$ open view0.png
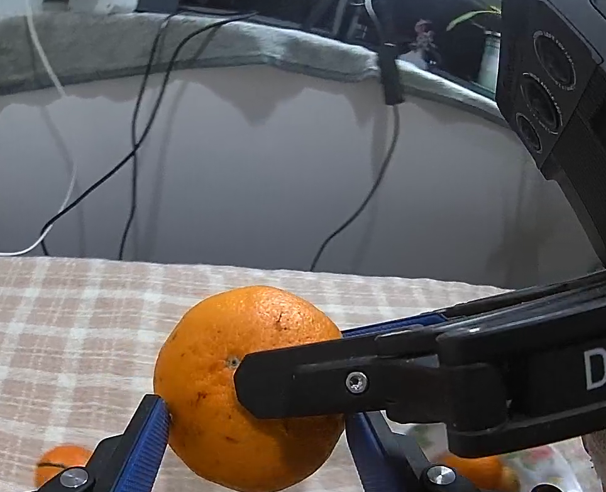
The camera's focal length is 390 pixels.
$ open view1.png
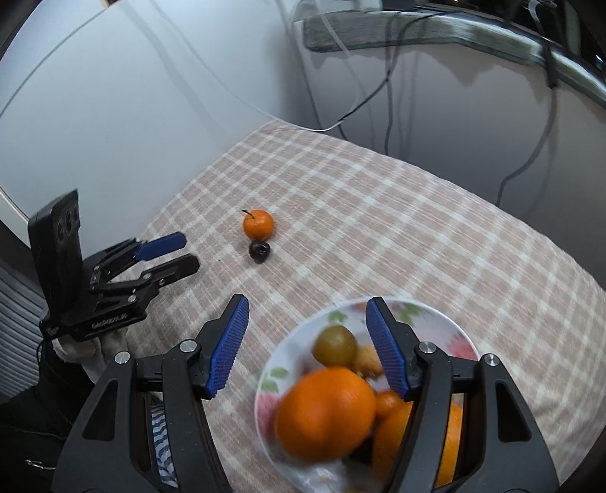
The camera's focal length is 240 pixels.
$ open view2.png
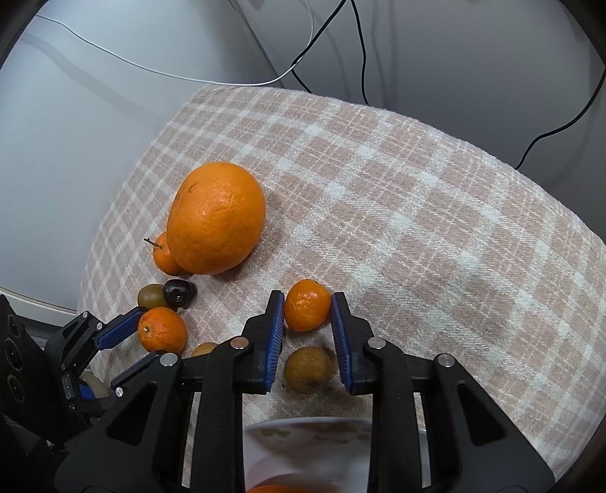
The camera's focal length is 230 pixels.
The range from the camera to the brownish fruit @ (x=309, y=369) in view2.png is 10.4 cm.
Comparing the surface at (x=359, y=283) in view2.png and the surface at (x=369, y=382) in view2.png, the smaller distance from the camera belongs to the surface at (x=369, y=382) in view2.png.
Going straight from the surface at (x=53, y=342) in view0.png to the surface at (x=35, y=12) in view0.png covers 33.2 cm.
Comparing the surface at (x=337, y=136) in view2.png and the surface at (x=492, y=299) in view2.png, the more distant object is the surface at (x=337, y=136) in view2.png.
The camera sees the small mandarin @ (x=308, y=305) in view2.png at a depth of 11.5 cm.
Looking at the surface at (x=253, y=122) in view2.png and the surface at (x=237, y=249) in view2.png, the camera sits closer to the surface at (x=237, y=249) in view2.png.
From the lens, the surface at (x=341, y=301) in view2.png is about 11.0 cm away.
